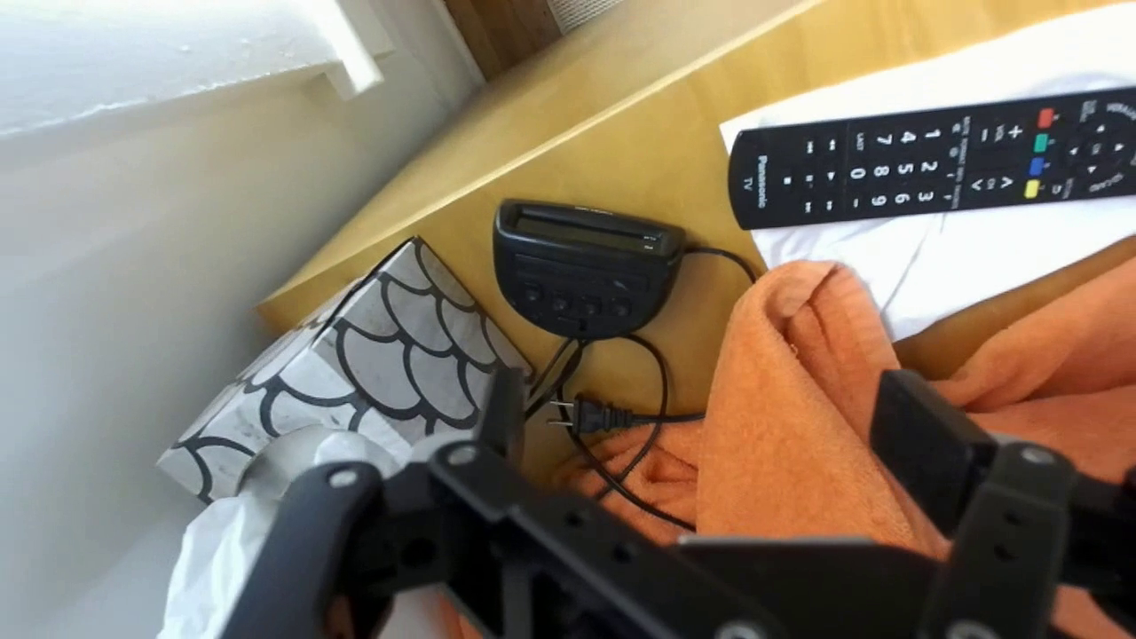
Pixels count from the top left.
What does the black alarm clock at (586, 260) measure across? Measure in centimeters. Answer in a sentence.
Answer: The width across the black alarm clock at (586, 260) works out to 9.3 centimeters.
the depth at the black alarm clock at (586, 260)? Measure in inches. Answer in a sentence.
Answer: The distance from the camera to the black alarm clock at (586, 260) is 12.8 inches.
